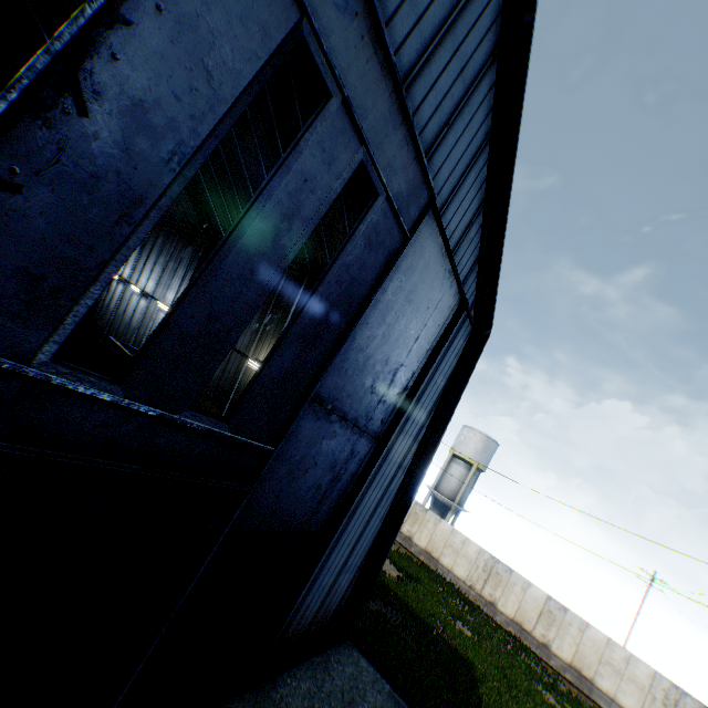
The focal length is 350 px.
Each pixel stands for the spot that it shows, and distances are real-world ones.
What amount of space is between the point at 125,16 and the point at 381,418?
7.65 metres

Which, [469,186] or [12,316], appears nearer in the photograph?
[12,316]

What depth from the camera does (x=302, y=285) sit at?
16312 millimetres

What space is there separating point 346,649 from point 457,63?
15.3m

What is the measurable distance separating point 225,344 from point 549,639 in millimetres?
31042

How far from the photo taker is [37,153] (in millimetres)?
2643

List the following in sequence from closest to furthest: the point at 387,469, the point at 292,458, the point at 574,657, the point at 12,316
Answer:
the point at 12,316 < the point at 292,458 < the point at 387,469 < the point at 574,657

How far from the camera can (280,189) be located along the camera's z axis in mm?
4246

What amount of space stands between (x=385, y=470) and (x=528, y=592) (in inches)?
925

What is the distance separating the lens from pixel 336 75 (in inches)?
166

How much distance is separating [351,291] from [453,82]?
412 cm

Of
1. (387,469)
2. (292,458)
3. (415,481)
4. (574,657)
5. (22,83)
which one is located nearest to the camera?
(22,83)

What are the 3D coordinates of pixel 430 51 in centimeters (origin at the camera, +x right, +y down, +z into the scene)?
(120, -471, 552)

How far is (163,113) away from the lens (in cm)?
313

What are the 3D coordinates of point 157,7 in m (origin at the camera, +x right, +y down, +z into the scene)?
(-1.58, -2.79, 2.85)

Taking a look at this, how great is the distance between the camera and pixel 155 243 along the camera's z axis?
2550cm

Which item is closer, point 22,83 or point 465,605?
point 22,83

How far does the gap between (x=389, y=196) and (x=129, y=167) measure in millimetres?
3733

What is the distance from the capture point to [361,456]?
858 centimetres

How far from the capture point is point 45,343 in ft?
10.1

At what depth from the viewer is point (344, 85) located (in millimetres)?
4395

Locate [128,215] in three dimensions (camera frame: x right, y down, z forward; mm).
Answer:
(-2039, -1258, 3207)

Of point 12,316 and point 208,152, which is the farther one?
point 208,152
